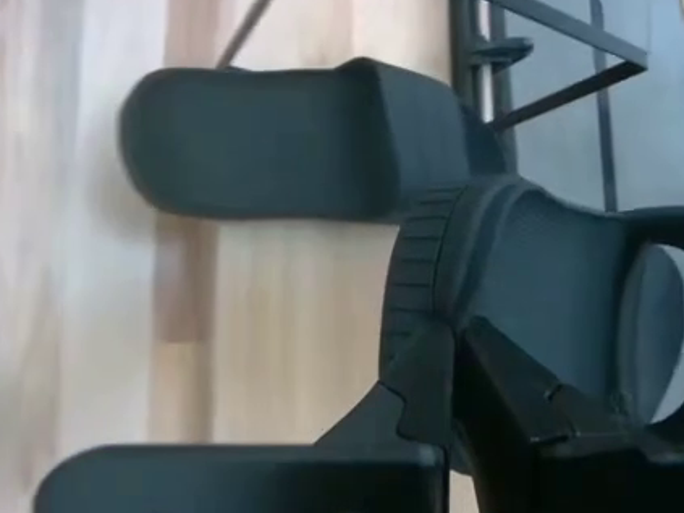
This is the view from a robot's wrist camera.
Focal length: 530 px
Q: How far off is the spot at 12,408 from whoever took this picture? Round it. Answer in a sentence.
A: The range from the camera to the spot at 12,408 is 0.29 metres.
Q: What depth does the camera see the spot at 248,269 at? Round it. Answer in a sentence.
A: The distance from the camera to the spot at 248,269 is 0.31 metres.
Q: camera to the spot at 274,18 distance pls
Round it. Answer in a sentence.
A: The photo places the spot at 274,18 at a depth of 0.37 metres.
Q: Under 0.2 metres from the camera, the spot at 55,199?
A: no
